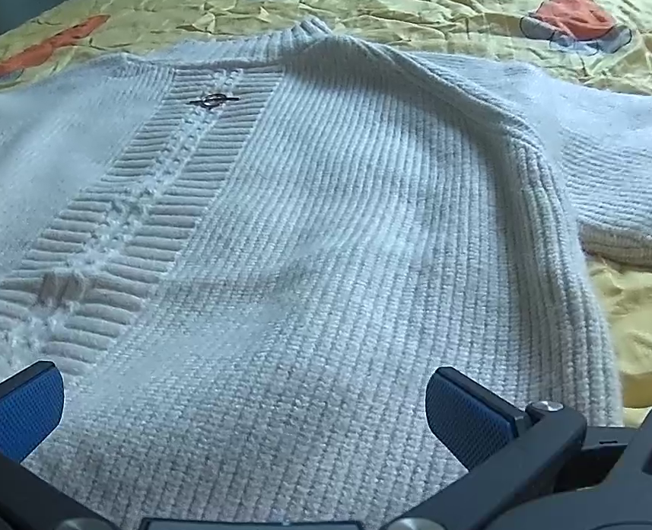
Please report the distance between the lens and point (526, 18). The camera is 45cm from point (526, 18).
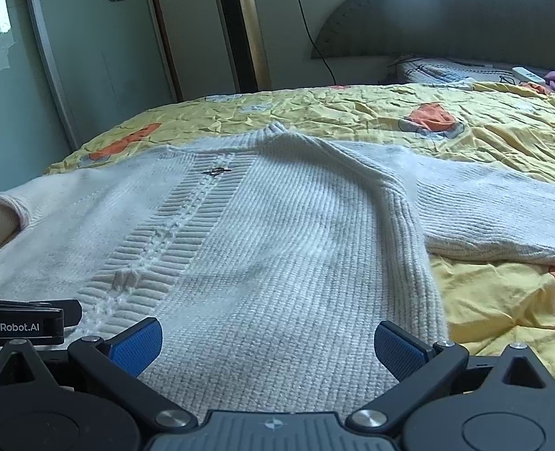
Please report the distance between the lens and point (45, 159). The camera is 93cm from point (45, 159).
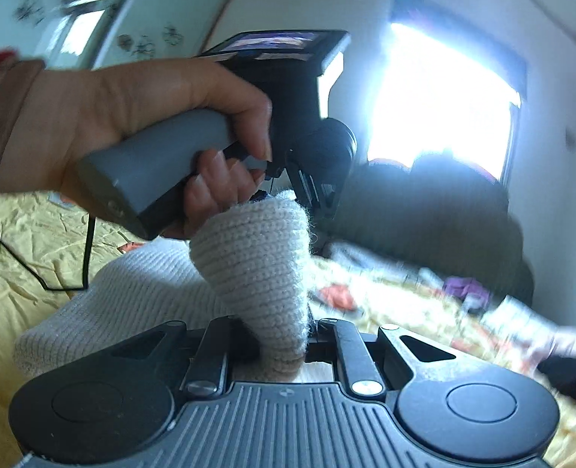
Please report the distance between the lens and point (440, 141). The camera is 157cm from point (440, 141).
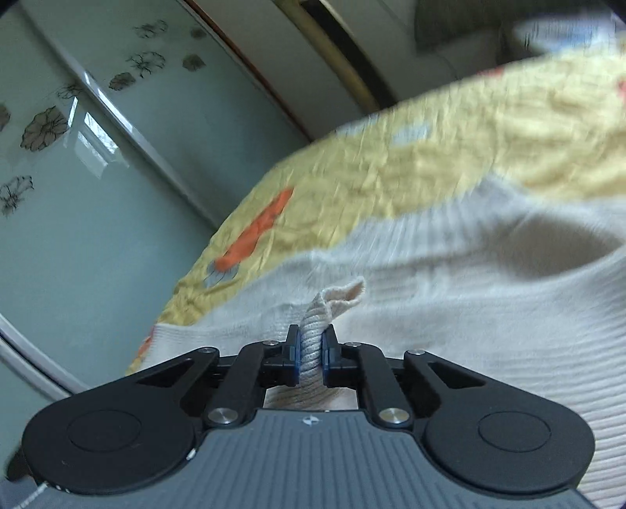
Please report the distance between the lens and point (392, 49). The camera is 97cm from point (392, 49).
